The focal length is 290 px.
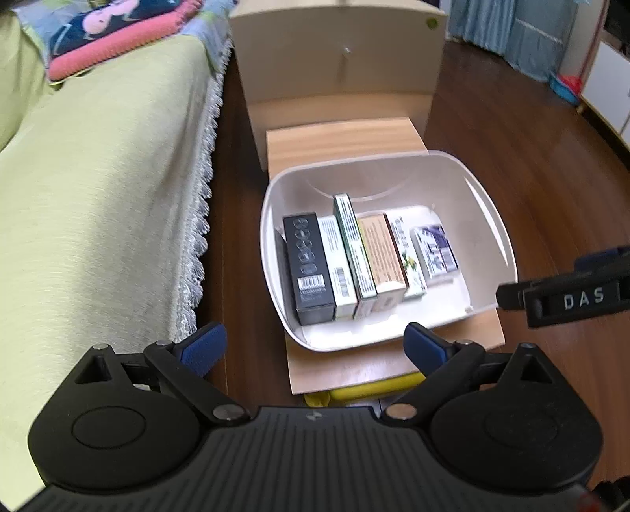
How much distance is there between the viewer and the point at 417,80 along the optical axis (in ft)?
1.650

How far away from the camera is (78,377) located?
0.065m

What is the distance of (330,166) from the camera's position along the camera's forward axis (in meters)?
0.385

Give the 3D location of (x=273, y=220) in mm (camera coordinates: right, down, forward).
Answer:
(-54, -42, 365)

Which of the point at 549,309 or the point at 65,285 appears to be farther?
the point at 65,285

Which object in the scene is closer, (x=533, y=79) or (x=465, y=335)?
(x=465, y=335)

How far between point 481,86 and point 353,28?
44.14 inches

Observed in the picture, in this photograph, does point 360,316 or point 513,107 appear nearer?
point 360,316

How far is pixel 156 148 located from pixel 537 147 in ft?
4.015

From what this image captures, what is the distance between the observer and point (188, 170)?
532mm

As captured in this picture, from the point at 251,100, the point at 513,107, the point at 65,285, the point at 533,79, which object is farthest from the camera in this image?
the point at 533,79

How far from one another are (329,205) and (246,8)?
422 millimetres

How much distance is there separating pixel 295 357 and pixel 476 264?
0.916ft

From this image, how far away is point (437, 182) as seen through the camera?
1.361 ft

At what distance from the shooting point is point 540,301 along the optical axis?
0.151 m

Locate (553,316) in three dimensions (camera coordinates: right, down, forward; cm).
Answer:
(15.3, 4.0, 14.2)

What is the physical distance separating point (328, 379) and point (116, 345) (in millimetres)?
253

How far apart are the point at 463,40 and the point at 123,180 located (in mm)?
2245

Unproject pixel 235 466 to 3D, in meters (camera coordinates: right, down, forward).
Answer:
(-0.015, 0.040, 0.043)

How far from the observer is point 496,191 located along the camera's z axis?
0.736 meters

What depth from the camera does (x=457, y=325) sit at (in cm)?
39.1

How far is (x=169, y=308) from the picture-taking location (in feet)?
1.203

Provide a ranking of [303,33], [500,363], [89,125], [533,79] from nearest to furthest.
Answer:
[500,363], [89,125], [303,33], [533,79]
